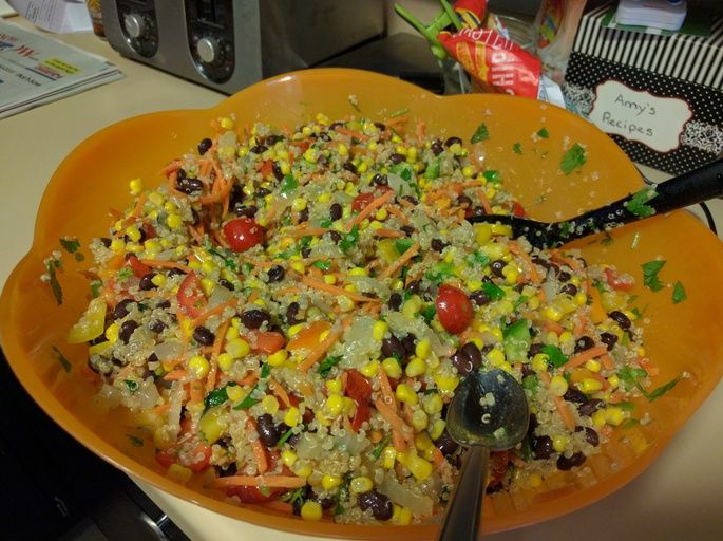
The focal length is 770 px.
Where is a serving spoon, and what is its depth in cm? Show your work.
Location: (619, 209)
Endpoints: (469, 220), (722, 182)
Span in pixels = sqrt((722 - 469)**2 + (220 - 182)**2) = 256 px
Real span ~ 14.4 cm
Depth = focal length * real span / span in pixels = 770 * 14.4 / 256 = 43.3 cm
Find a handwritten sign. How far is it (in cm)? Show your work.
Location: (640, 115)
Endpoints: (594, 101), (683, 128)
Span in pixels = sqrt((683 - 594)**2 + (128 - 101)**2) = 93 px
Real span ~ 6.5 cm
Depth = focal length * real span / span in pixels = 770 * 6.5 / 93 = 53.8 cm
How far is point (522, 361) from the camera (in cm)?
41.7
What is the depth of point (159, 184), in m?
0.511
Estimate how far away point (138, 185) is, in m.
0.496
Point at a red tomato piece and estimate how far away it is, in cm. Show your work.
Location: (252, 493)
Endpoints: (226, 491), (281, 492)
Span in pixels = sqrt((281 - 226)**2 + (492 - 491)**2) = 55 px
Real span ~ 2.6 cm
Depth = focal length * real span / span in pixels = 770 * 2.6 / 55 = 36.4 cm
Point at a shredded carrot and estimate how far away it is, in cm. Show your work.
Location: (261, 481)
Endpoints: (213, 481), (305, 482)
Span in pixels = sqrt((305 - 213)**2 + (482 - 481)**2) = 92 px
Real span ~ 4.4 cm
Depth = focal length * real span / span in pixels = 770 * 4.4 / 92 = 36.8 cm
